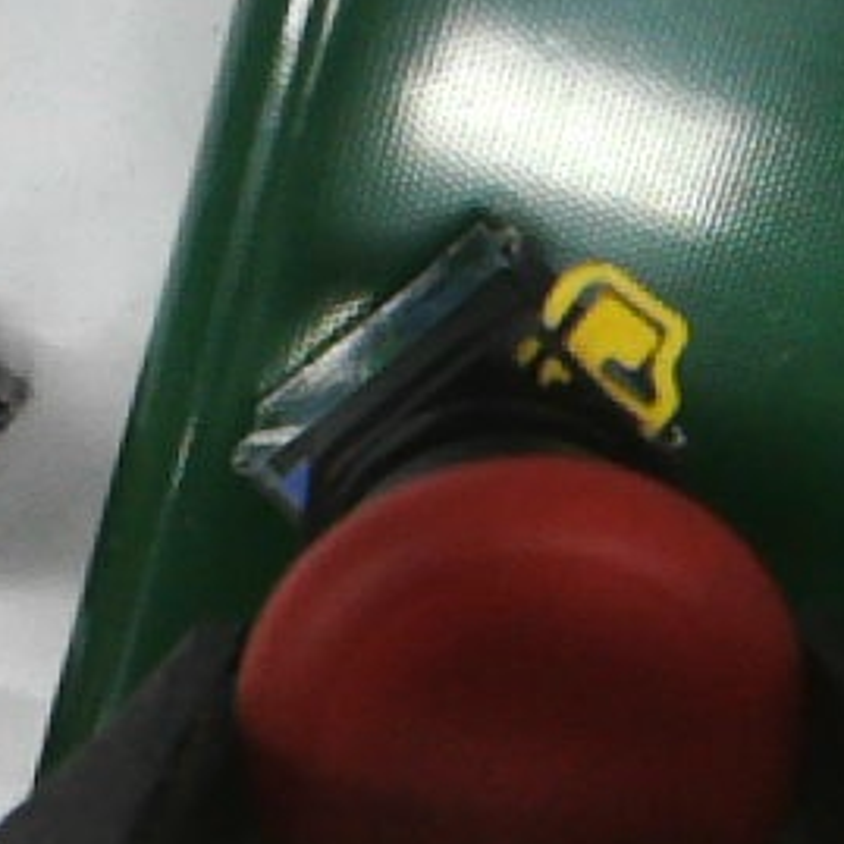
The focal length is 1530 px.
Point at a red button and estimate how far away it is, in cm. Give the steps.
Location: (522, 685)
Edge pixels: (243, 723), (798, 723)
Apparent span = 798 − 243 = 555 px
Physical span ≈ 3.9 cm
Depth = focal length × physical span ÷ apparent span = 1530 × 3.9 ÷ 555 = 10.8 cm
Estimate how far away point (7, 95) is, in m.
0.23
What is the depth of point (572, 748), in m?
0.10
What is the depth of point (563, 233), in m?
0.17
